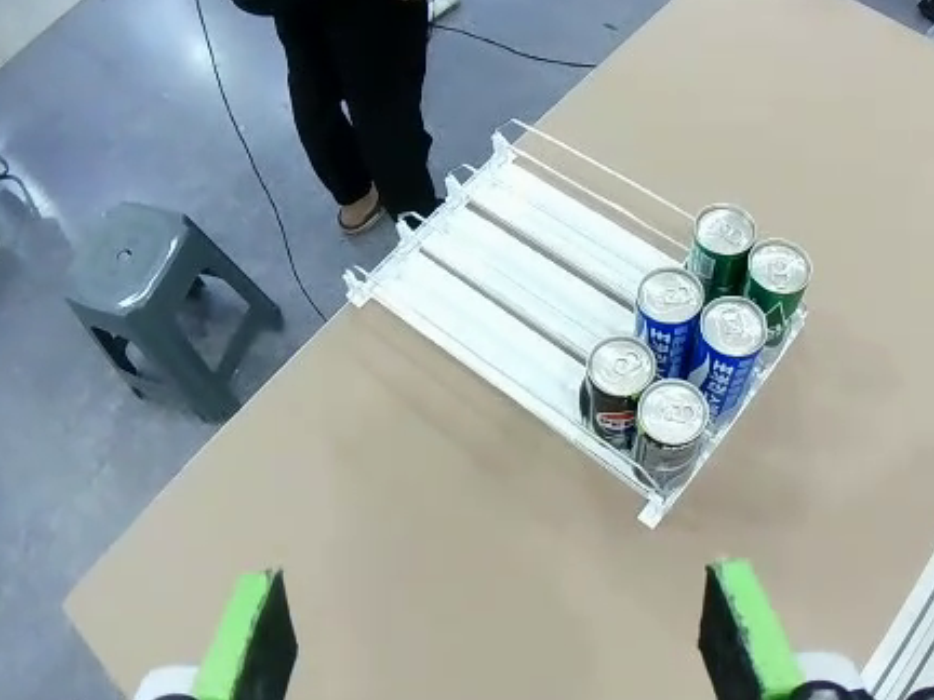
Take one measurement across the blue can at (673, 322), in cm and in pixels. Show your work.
True size ≈ 4.6 cm
Edge pixels: (636, 319), (696, 325)
Size in the image = √((696 − 636)² + (325 − 319)²) = 60 px
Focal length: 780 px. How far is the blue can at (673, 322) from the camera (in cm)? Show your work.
Depth = focal length × true size / size in the image = 780 × 4.6 / 60 = 59.8 cm
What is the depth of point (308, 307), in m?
1.87
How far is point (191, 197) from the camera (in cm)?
210.2
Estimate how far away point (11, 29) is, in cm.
277.8
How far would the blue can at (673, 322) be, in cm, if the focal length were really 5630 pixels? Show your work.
Depth = focal length × true size / size in the image = 5630 × 4.6 / 60 = 431.6 cm
